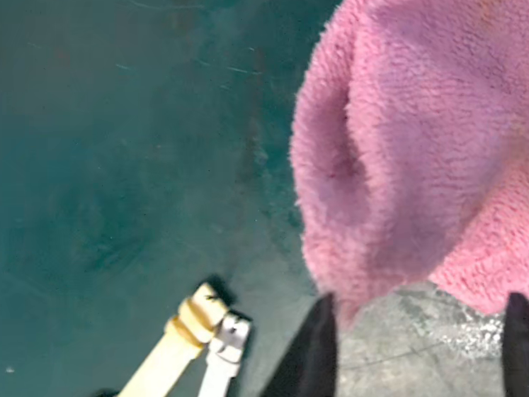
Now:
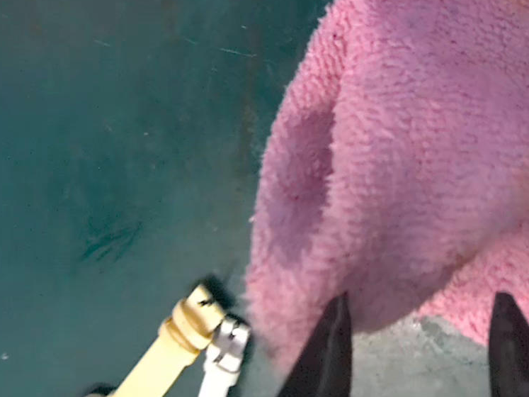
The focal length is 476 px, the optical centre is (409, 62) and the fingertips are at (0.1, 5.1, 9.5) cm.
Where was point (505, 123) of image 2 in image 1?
[491, 98]
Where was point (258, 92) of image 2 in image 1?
[262, 105]
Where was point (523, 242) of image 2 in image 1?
[507, 197]
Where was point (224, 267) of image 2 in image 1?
[227, 266]
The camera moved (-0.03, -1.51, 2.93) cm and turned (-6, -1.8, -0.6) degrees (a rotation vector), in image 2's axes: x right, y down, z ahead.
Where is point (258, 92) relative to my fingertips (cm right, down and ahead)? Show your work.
Same point in image 1: (262, 105)
Lens distortion: small
With the camera's turn undone = (262, 105) rotated by (6, 1.8, 0.6) degrees = (279, 53)
Parallax in y = 53 - 92 = -39 px
Pixels from centre = 53 - 62 = -9 px
Depth = (focal length × move down - pixels from centre × move ahead) / parallax = (476 × (-1.51) - (-9) × 2.93) / (-39) = (-718.76 - (-26.37)) / (-39) = -692.39 / (-39) = 17.8 cm
Right of the camera = (x - centre x) × depth / focal length = (258 - 409) × 17.8 / 476 = -5.6 cm
Down from the camera = (y - centre y) × depth / focal length = (92 - 62) × 17.8 / 476 = 1.1 cm
Offset = (right, down, depth) - fingertips = (-5.6, 1.1, 17.8) - (0.1, 5.1, 9.5) = (-5.7, -4.0, 8.3) cm
If I closed now, would that point be between the fingertips? no
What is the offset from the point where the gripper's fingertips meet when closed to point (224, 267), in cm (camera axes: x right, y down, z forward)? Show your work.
Same point in image 1: (227, 266)
Lens distortion: small
With the camera's turn undone = (227, 266) rotated by (6, 1.8, 0.6) degrees = (249, 206)
Parallax in y = 206 - 267 = -61 px
Pixels from centre = 206 - 62 = 144 px
Depth = (focal length × move down - pixels from centre × move ahead) / parallax = (476 × (-1.51) - 144 × 2.93) / (-61) = (-718.76 - 421.92) / (-61) = -1140.68 / (-61) = 18.7 cm
Right of the camera ≈ -7.3 cm
Down from the camera ≈ 7.5 cm
Offset = (right, down, depth) - fingertips = (-7.3, 7.5, 18.7) - (0.1, 5.1, 9.5) = (-7.4, 2.4, 9.2) cm
If I closed now, would that point be between the fingertips? no
